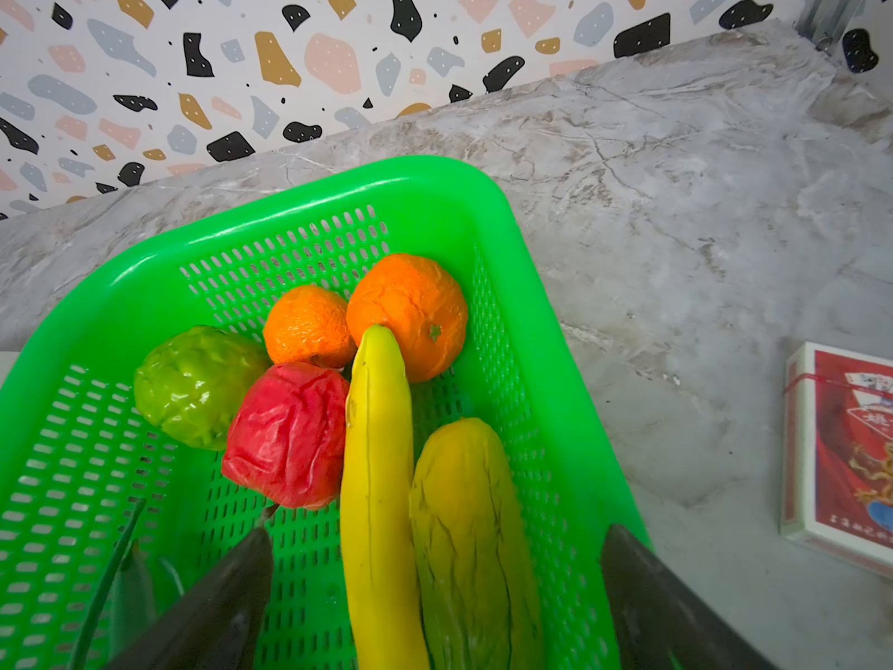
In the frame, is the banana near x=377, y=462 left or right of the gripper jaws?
Left.
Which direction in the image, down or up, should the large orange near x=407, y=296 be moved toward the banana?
Down.
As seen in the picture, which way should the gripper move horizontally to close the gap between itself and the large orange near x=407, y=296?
Left.
